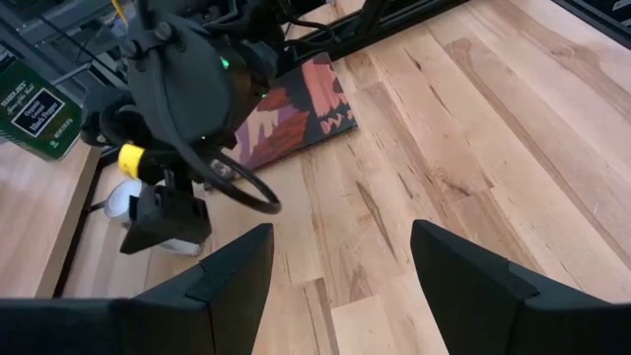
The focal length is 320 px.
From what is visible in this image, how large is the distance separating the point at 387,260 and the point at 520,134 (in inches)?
7.09

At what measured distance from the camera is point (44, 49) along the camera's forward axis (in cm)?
197.1

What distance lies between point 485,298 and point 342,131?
0.33 metres

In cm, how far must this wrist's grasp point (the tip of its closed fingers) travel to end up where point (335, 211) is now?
22.9

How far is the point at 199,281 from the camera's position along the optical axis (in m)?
0.06

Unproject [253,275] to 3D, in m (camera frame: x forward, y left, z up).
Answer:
(0.081, 0.016, -0.024)

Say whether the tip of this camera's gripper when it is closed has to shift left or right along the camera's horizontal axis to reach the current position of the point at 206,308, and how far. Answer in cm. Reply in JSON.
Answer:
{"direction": "left", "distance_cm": 3.0}

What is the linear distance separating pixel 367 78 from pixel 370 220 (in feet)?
0.71

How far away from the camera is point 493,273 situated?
6.8 centimetres

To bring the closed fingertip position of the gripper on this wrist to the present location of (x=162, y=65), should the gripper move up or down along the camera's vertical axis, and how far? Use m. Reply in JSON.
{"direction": "up", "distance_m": 0.085}

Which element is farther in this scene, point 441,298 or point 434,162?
point 434,162

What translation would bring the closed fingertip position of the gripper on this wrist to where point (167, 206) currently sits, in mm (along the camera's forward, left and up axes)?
(122, 120, 0)

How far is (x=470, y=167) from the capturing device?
31.0 centimetres

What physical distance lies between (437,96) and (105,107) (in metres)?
0.33

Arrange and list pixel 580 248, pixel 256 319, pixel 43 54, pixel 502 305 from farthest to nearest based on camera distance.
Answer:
pixel 43 54, pixel 580 248, pixel 256 319, pixel 502 305

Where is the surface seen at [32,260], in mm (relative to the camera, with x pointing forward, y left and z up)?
(234, 212, -59)

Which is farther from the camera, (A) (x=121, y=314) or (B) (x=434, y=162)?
(B) (x=434, y=162)

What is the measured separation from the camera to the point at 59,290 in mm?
424

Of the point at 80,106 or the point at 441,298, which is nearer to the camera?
the point at 441,298

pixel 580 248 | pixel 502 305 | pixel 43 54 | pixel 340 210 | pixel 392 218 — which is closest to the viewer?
pixel 502 305

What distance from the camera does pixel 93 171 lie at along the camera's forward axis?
294 mm

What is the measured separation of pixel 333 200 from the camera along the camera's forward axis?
1.135 ft

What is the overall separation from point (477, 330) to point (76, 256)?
0.54 meters

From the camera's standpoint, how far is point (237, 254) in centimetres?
7.8

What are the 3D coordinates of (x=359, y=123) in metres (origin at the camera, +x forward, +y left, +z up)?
(0.396, -0.051, 0.070)

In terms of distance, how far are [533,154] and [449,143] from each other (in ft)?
0.25

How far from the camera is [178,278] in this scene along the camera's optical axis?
6.6 cm
